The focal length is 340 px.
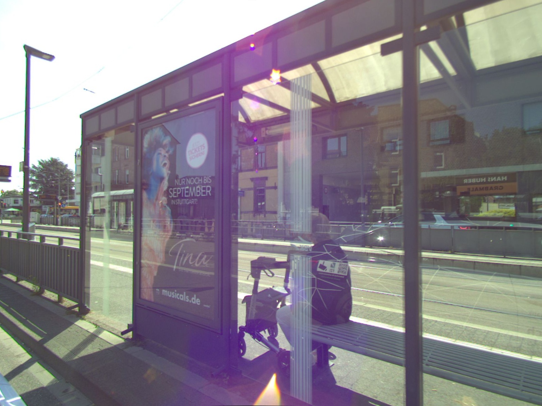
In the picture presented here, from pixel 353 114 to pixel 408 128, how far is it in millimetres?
2237

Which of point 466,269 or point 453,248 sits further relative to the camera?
point 453,248

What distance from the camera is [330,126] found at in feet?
13.4

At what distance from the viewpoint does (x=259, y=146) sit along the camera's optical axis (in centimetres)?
244

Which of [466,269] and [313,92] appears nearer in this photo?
[313,92]

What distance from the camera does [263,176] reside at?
2.43 metres

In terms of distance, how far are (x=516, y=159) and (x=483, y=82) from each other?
748 inches

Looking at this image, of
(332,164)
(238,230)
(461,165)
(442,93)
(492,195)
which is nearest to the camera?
(332,164)

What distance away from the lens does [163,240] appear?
18759 mm

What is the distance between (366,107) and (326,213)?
1.81 metres

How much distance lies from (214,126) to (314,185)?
102 cm

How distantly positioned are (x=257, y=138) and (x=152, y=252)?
41.3 feet

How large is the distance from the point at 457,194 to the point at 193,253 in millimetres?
30334

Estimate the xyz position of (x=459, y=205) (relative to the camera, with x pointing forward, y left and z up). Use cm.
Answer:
(3451, -1866, -22)

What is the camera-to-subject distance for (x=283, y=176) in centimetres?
234

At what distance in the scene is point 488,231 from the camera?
11115 millimetres

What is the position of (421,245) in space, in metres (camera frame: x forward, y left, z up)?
(12.23, -5.32, -1.45)

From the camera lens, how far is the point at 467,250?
1141 cm

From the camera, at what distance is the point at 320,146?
2143 mm

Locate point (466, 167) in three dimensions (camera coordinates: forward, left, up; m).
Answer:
(20.01, -11.22, 1.96)

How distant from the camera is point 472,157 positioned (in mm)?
19837

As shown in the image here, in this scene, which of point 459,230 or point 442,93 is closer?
point 442,93

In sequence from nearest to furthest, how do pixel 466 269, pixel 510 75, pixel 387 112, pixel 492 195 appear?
1. pixel 510 75
2. pixel 387 112
3. pixel 466 269
4. pixel 492 195
